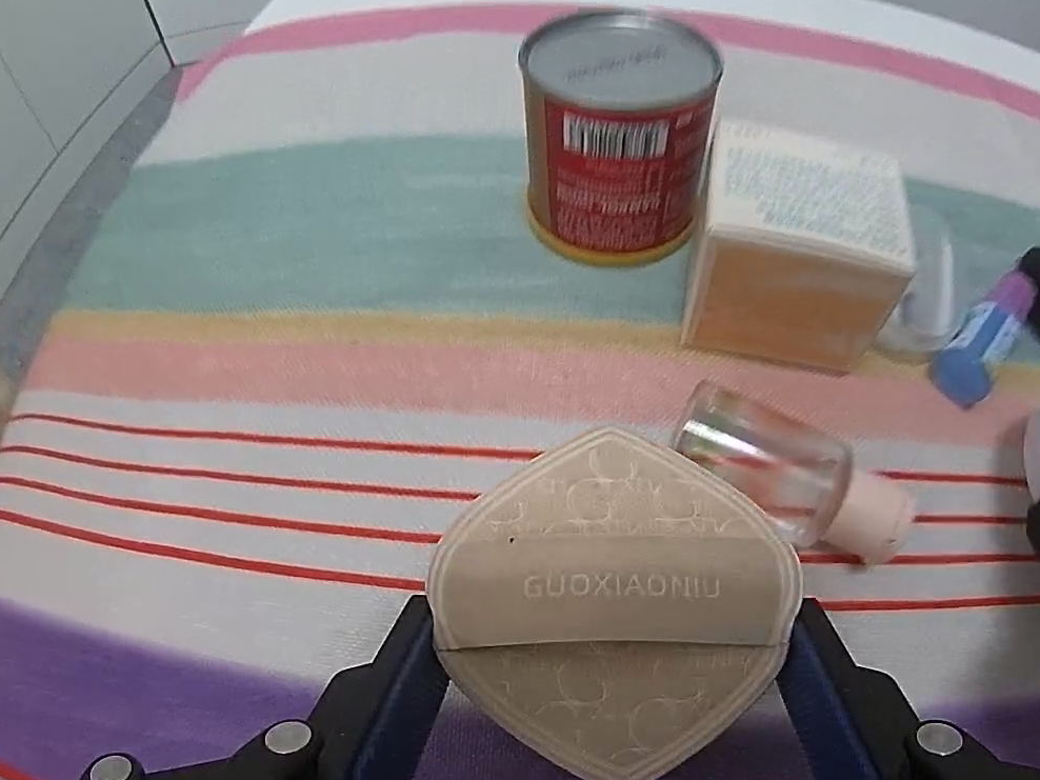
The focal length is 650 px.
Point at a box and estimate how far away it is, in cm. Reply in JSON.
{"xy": [803, 255], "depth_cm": 13.9}
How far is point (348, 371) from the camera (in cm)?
17.5
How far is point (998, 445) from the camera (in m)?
0.175
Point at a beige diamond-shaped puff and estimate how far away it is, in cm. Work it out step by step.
Location: (616, 601)
Edge pixels: (488, 491), (738, 714)
Apparent size = √((738 − 488)² + (714 − 491)²) = 335 px
Actual size ≈ 6.2 cm
Depth = focal length × actual size / apparent size = 650 × 6.2 / 335 = 12.0 cm
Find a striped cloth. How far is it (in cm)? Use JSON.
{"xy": [312, 336], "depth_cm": 18.0}
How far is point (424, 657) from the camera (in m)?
0.102
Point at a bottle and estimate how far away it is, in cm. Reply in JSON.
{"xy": [792, 468], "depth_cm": 14.5}
